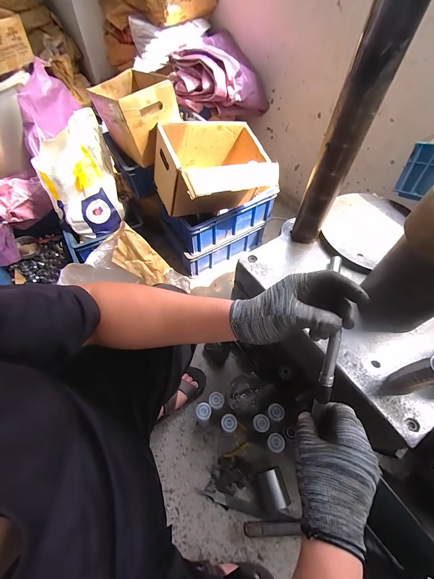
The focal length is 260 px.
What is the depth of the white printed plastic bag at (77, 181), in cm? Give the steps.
Edges: (70, 117), (114, 231)
Real size ≈ 44.2 cm
Size in the image = sqrt((114 - 70)^2 + (231 - 117)^2) = 122 px
Distance = focal length * real size / size in the image = 260 * 44.2 / 122 = 94.2 cm
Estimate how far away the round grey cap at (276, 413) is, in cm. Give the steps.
Edges: (276, 403), (276, 422)
Real size ≈ 5.4 cm
Size in the image = 422 - 403 = 19 px
Distance = focal length * real size / size in the image = 260 * 5.4 / 19 = 73.9 cm
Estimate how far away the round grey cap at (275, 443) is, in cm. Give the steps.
Edges: (276, 432), (276, 453)
Real size ≈ 5.6 cm
Size in the image = 453 - 432 = 21 px
Distance = focal length * real size / size in the image = 260 * 5.6 / 21 = 69.3 cm
